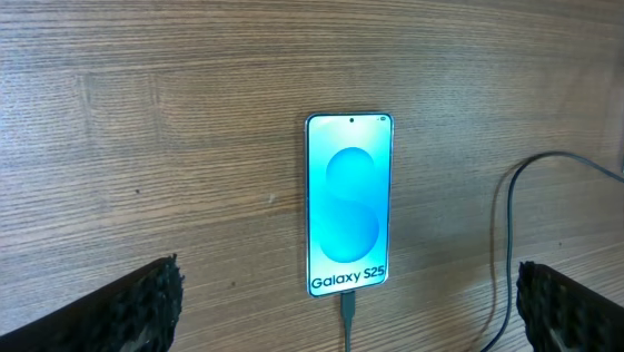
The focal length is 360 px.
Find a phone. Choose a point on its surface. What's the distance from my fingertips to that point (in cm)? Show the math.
Where the fingertips would meet: at (353, 280), depth ≈ 9.5 cm
Phone: at (349, 138), depth ≈ 27.3 cm
Forward = object depth - fingertip depth = 27.3 - 9.5 = 17.8 cm
Right of the fingertips ≈ -0.4 cm
Down from the fingertips ≈ -4.5 cm
Total distance = √(forward² + right² + down²) = √(17.8² + (-0.4)² + (-4.5)²) = 18.4 cm
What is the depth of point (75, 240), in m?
0.22
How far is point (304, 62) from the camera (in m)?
0.26
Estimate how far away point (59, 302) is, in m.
0.22
